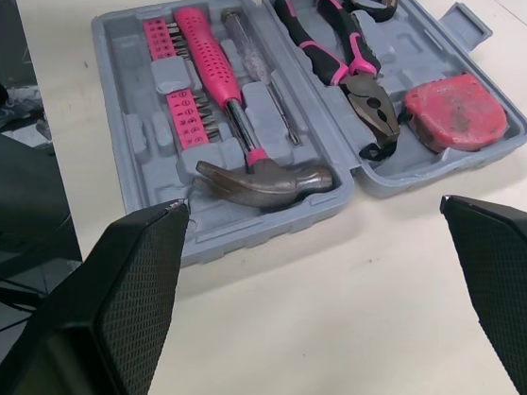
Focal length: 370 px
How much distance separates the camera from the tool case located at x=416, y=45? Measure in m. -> 0.282 m
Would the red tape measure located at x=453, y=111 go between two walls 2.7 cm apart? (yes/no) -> no
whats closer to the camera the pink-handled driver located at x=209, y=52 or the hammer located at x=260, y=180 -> the hammer
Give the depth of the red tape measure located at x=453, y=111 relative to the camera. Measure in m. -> 0.233 m
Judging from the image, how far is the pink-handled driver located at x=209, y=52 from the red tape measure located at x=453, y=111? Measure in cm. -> 16.5 cm
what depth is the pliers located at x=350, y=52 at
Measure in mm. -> 265 mm
